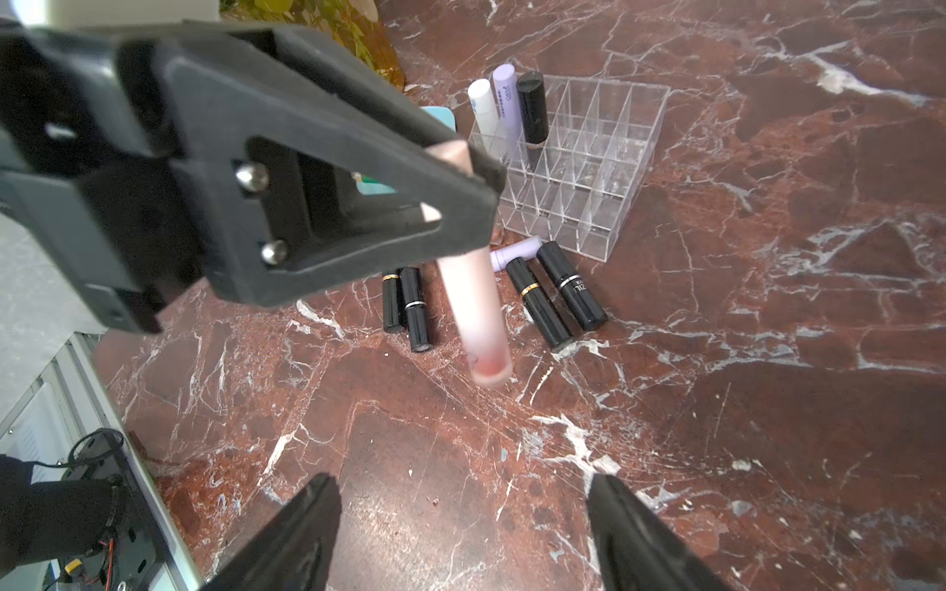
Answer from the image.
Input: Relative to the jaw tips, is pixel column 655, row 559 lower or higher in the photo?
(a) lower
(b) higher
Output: (a)
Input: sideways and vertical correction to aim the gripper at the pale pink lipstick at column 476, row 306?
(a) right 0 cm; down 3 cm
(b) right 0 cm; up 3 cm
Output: (b)
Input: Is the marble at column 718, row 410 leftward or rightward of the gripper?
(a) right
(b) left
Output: (a)
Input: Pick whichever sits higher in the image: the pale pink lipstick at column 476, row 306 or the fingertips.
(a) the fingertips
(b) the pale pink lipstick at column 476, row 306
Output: (b)
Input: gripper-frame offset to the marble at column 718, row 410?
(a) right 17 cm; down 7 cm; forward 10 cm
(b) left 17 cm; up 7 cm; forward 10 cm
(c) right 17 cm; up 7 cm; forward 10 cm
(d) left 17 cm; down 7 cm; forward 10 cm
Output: (a)
